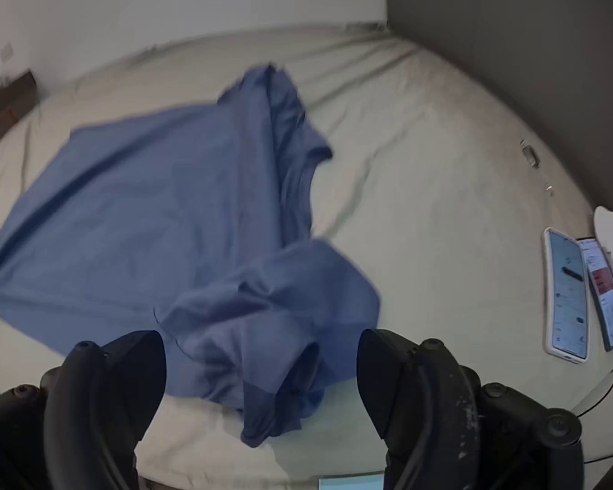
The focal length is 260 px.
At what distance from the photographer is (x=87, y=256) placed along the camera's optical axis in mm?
226

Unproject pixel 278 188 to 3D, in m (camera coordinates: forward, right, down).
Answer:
(0.273, -0.029, -0.061)

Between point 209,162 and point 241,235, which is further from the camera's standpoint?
point 209,162

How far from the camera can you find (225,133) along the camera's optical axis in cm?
34.8

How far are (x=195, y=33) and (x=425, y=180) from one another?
4.489 ft

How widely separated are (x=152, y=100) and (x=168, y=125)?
202mm

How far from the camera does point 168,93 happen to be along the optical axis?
483 mm

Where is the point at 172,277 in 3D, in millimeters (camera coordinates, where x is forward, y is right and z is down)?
(222, -126, 34)

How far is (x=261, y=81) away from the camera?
0.363 meters

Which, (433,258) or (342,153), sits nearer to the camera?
(433,258)

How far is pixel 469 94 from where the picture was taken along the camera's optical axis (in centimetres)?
45.3

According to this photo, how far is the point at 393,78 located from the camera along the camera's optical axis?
1.587 feet

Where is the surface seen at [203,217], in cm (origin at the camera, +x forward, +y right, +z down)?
(26.4, -11.2, -2.9)

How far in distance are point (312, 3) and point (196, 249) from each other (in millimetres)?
1333

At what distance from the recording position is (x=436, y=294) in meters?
0.216

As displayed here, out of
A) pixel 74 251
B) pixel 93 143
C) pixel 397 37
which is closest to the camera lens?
pixel 74 251

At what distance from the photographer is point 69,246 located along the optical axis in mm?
232

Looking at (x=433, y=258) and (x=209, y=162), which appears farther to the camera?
(x=209, y=162)

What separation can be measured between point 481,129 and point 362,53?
434 millimetres

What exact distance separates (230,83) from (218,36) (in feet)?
2.434

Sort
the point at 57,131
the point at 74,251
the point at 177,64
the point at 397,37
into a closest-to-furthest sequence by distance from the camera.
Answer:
1. the point at 74,251
2. the point at 57,131
3. the point at 177,64
4. the point at 397,37

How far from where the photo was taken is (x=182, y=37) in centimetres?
92.8

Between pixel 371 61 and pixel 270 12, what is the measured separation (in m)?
0.803
